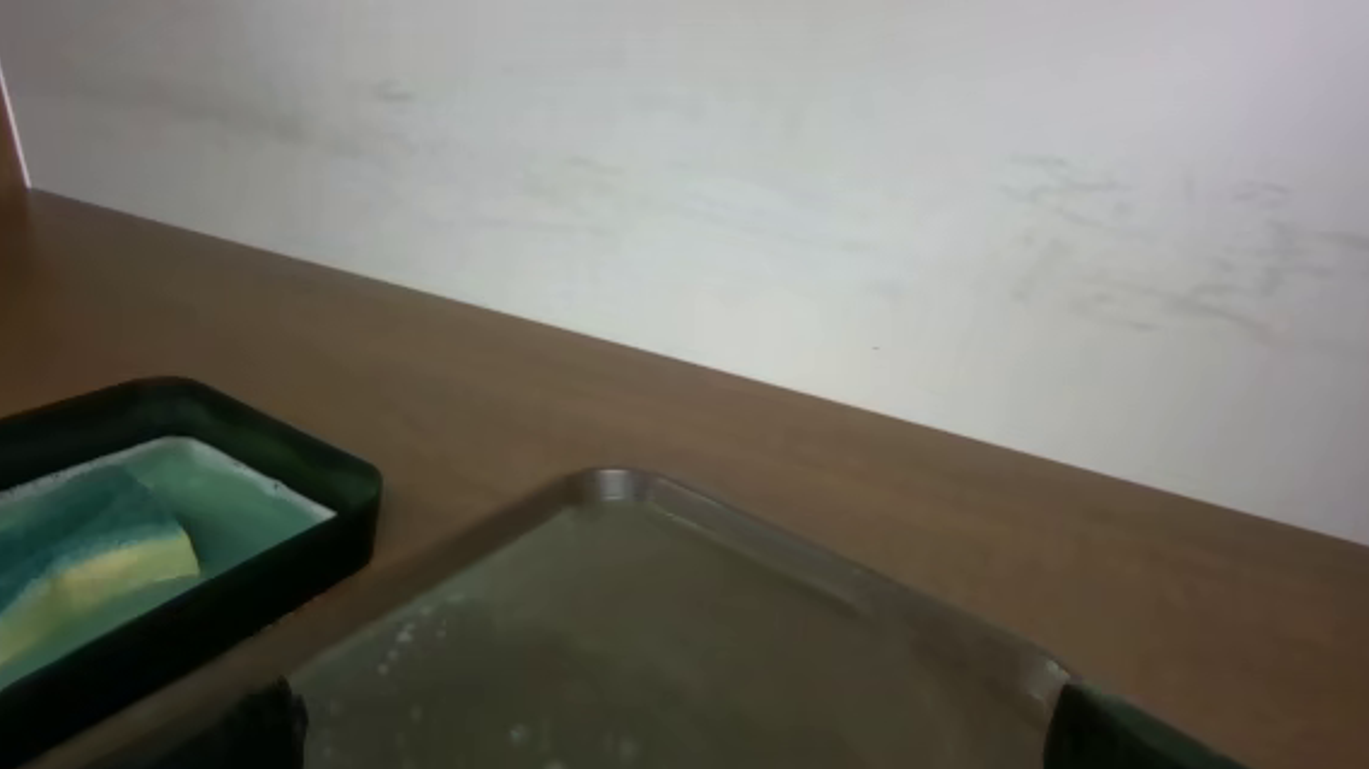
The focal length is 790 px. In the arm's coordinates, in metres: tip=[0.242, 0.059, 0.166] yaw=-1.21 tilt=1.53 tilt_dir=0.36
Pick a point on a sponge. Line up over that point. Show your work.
Sponge: pixel (37, 558)
Where the gripper would land: below the image
Gap right in the image ~ -0.249 m
Gap up in the image ~ 0.192 m
Image right, in the arm's axes = (cos(yaw), sin(yaw)) = (cos(-1.21), sin(-1.21)) = (0.353, -0.936)
Image up, in the arm's axes = (-sin(yaw), cos(yaw)) = (0.936, 0.353)
Move = gap right * image right + gap up * image up = -0.249 * (0.353, -0.936) + 0.192 * (0.936, 0.353) = (0.092, 0.301) m
Target = tip + move = (0.242, 0.059) + (0.092, 0.301) = (0.334, 0.360) m
Length of the move = sqrt(0.092**2 + 0.301**2) = 0.315 m
Lined up before the move (within 0.02 m)? 0.315 >= 0.02, so no
